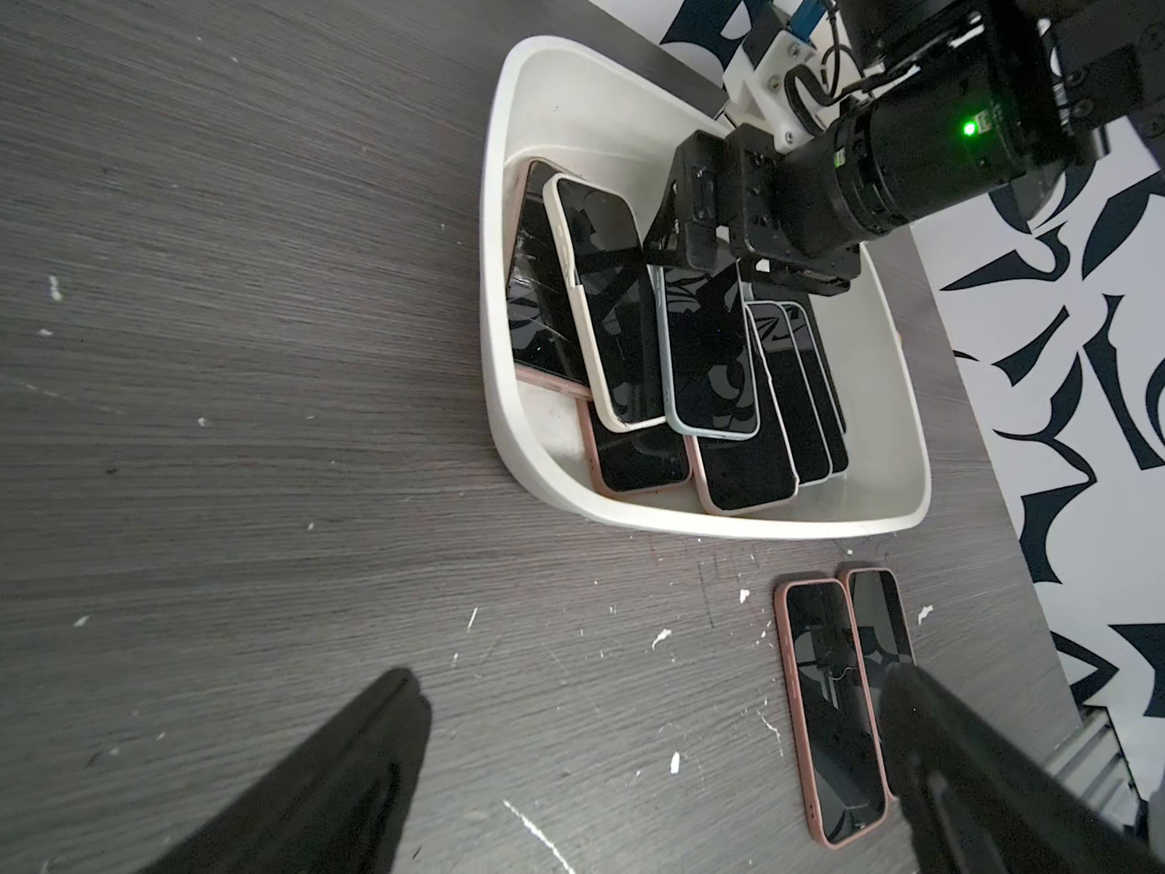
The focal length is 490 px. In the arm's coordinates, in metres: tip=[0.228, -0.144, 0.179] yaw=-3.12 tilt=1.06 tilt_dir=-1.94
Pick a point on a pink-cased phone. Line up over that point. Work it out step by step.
Pink-cased phone: pixel (779, 596)
Spot straight below the gripper: (433, 690)
Offset right in the image: about 0.224 m
Offset up in the image: about 0.055 m
Image right, in the arm's axes = (cos(yaw), sin(yaw)) = (cos(-3.12), sin(-3.12)) = (-1.000, -0.022)
Image up, in the arm's axes = (-sin(yaw), cos(yaw)) = (0.022, -1.000)
Move = offset right * image right + offset up * image up = 0.224 * (-1.000, -0.022) + 0.055 * (0.022, -1.000) = (-0.223, -0.060) m
New position = tip + move = (0.228, -0.144) + (-0.223, -0.060) = (0.005, -0.204) m
Length of the move = sqrt((-0.223)^2 + (-0.060)^2) = 0.231 m
Lined up to begin with (within 0.02 m)? 0.231 >= 0.02, so no
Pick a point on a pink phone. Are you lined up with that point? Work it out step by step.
Pink phone: pixel (847, 793)
Spot straight below the gripper: (433, 690)
Offset right in the image: about 0.273 m
Offset up in the image: about -0.058 m
Image right, in the arm's axes = (cos(yaw), sin(yaw)) = (cos(-3.12), sin(-3.12)) = (-1.000, -0.022)
Image up, in the arm's axes = (-sin(yaw), cos(yaw)) = (0.022, -1.000)
Move = offset right * image right + offset up * image up = 0.273 * (-1.000, -0.022) + (-0.058) * (0.022, -1.000) = (-0.274, 0.052) m
New position = tip + move = (0.228, -0.144) + (-0.274, 0.052) = (-0.046, -0.092) m
Length of the move = sqrt((-0.274)^2 + 0.052^2) = 0.279 m
Lined up (within 0.02 m)? 0.279 >= 0.02, so no
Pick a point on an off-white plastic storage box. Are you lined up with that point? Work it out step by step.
Off-white plastic storage box: pixel (580, 113)
Spot straight below the gripper: (433, 690)
Offset right in the image: about 0.019 m
Offset up in the image: about 0.317 m
Image right, in the arm's axes = (cos(yaw), sin(yaw)) = (cos(-3.12), sin(-3.12)) = (-1.000, -0.022)
Image up, in the arm's axes = (-sin(yaw), cos(yaw)) = (0.022, -1.000)
Move = offset right * image right + offset up * image up = 0.019 * (-1.000, -0.022) + 0.317 * (0.022, -1.000) = (-0.012, -0.317) m
New position = tip + move = (0.228, -0.144) + (-0.012, -0.317) = (0.216, -0.461) m
Length of the move = sqrt((-0.012)^2 + (-0.317)^2) = 0.317 m
Lined up (within 0.02 m)? 0.317 >= 0.02, so no
